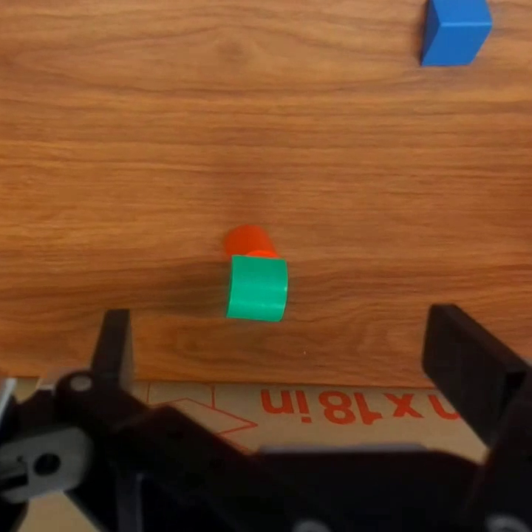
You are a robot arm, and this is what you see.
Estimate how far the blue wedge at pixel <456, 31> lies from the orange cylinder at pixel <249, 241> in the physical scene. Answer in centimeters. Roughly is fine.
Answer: roughly 16 cm
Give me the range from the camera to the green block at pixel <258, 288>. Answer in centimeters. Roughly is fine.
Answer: roughly 28 cm
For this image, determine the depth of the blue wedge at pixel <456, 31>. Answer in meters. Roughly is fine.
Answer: roughly 0.30 m
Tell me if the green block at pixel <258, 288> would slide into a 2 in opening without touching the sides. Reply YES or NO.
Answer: YES
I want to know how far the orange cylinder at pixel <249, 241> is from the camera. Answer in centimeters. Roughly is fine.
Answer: roughly 32 cm
